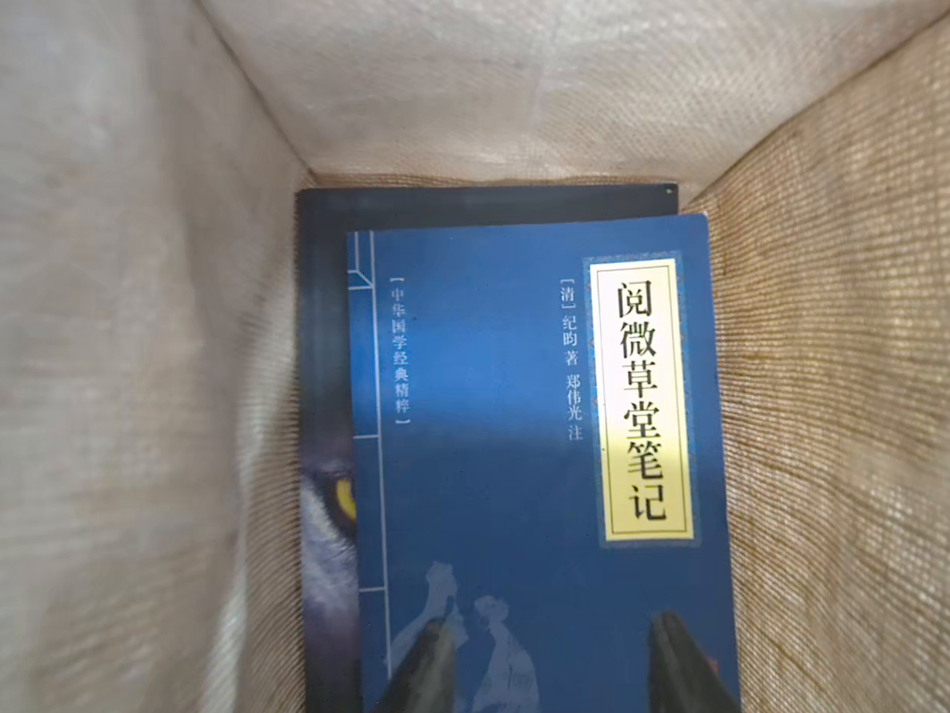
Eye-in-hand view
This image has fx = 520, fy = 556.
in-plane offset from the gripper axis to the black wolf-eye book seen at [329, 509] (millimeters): 79 to the left, 45 down
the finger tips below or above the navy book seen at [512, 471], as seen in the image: below
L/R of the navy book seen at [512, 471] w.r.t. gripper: left
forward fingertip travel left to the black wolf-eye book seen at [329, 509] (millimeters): 77
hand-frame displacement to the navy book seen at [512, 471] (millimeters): 14 to the left, 32 down, 81 forward
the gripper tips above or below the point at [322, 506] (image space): below
